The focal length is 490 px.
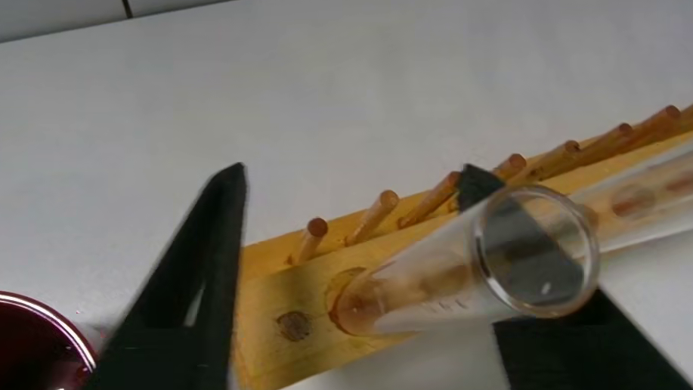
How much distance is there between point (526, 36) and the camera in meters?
0.339

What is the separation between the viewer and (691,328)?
284mm

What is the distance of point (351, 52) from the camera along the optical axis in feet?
1.005

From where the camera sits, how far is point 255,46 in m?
0.294

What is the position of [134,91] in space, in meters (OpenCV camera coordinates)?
(-0.120, -0.058, 0.268)

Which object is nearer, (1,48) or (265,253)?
(265,253)

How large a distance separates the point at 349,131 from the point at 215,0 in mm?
121

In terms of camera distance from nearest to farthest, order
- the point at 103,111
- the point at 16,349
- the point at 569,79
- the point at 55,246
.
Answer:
the point at 16,349
the point at 55,246
the point at 103,111
the point at 569,79

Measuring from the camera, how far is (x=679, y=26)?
372mm

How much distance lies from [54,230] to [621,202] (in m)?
0.254

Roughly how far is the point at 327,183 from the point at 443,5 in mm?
158

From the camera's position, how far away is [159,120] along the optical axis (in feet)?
0.868

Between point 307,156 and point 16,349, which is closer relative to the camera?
point 16,349

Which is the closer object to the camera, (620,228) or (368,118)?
(620,228)

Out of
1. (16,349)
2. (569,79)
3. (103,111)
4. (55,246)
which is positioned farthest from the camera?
(569,79)

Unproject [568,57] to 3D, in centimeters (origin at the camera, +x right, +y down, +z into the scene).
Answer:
(15.0, -9.4, 34.0)

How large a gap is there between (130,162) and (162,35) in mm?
84

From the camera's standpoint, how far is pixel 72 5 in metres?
0.261

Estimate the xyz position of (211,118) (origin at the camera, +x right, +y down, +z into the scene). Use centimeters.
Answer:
(-7.6, -4.3, 27.1)

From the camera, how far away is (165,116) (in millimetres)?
266

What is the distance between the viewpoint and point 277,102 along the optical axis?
0.928ft

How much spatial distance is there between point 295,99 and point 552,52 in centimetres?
18.2

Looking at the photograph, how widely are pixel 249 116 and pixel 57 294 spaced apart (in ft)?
0.443
